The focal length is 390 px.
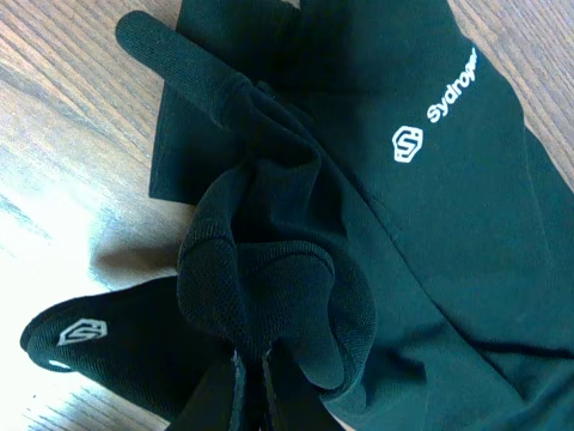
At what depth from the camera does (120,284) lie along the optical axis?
0.746ft

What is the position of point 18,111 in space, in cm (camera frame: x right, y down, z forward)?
(-15.1, -5.8, 20.5)

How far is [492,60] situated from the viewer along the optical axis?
321mm

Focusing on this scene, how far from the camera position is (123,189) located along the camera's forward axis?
0.23 meters

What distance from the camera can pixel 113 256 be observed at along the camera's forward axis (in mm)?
225

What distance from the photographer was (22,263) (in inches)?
8.19

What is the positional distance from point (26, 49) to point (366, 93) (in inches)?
8.13

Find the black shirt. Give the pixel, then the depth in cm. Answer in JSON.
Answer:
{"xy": [466, 240], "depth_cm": 30.3}

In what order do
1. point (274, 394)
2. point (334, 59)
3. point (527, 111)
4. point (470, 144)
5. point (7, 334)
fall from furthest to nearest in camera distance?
point (527, 111)
point (470, 144)
point (334, 59)
point (7, 334)
point (274, 394)

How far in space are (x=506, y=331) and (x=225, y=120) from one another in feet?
0.91

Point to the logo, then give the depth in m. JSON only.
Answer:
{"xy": [409, 143], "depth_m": 0.275}

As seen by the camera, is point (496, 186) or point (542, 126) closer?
point (496, 186)

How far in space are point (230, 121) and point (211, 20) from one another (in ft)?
0.22

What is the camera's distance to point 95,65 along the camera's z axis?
218mm

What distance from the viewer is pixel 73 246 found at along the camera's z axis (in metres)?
0.22

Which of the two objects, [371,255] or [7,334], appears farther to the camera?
[371,255]

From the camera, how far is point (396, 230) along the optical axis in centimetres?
28.1

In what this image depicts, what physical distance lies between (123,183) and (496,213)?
10.75 inches

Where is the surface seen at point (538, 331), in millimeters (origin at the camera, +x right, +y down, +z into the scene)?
(206, 95, 335)
